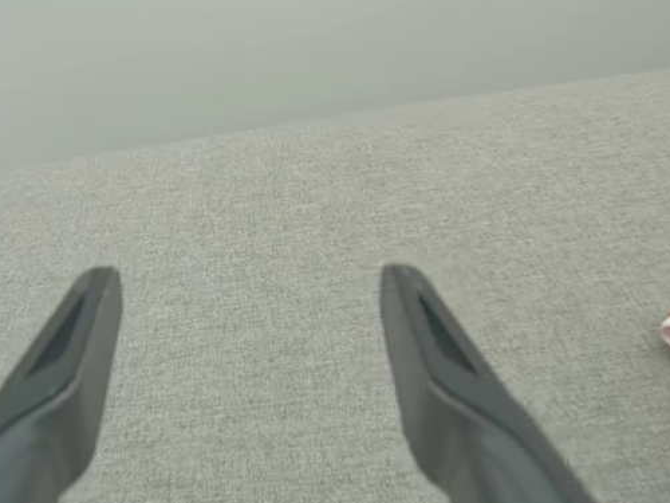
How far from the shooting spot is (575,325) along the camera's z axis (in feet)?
0.82

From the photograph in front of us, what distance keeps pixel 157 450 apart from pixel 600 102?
0.33 metres

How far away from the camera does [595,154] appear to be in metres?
0.35

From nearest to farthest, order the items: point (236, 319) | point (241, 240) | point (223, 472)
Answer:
point (223, 472), point (236, 319), point (241, 240)

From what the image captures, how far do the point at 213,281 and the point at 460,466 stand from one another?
0.710ft

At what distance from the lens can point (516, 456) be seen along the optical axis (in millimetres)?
75

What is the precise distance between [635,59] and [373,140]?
426mm

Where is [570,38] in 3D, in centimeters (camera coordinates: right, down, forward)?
(22.5, -20.7, 67.3)

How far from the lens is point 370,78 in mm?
673

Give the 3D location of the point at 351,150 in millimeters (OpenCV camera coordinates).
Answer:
(9, -58, 380)

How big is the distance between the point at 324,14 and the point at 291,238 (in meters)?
0.39

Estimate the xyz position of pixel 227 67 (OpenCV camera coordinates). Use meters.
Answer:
(-0.107, -0.185, 0.647)

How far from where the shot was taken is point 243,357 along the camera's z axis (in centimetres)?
24.9

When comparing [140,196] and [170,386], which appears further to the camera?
[140,196]

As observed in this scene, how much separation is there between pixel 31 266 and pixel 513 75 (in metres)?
0.54

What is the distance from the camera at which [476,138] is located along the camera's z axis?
37.5cm

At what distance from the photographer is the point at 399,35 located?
2.134 feet

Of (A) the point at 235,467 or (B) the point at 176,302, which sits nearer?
(A) the point at 235,467

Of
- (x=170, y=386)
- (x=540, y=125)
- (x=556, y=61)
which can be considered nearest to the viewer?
(x=170, y=386)

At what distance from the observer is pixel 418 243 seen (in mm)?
297

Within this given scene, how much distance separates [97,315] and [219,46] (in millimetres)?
590

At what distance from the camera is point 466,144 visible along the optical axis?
37.0 centimetres

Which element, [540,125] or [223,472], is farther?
[540,125]
